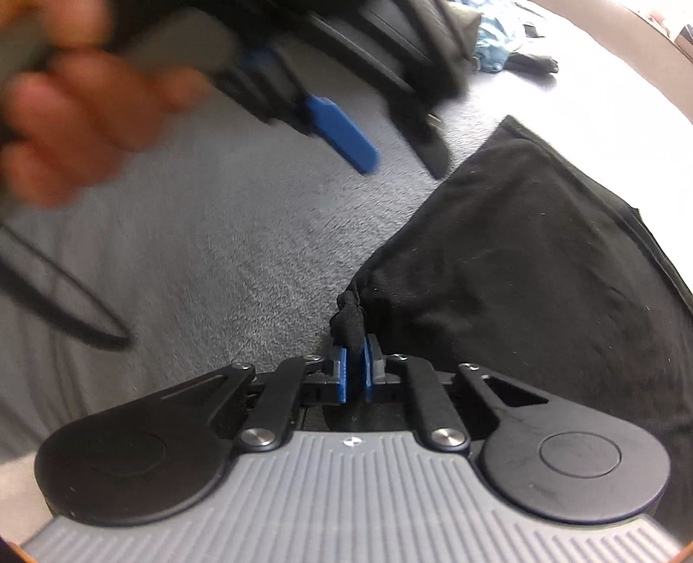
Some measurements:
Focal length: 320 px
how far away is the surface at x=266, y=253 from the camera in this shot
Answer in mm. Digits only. 199
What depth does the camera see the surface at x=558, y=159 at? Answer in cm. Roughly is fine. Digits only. 23
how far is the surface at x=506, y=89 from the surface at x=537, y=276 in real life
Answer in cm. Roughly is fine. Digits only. 24
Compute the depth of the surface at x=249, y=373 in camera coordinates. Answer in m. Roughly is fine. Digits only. 0.08
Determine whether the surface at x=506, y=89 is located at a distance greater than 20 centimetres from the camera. yes
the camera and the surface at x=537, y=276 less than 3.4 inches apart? no
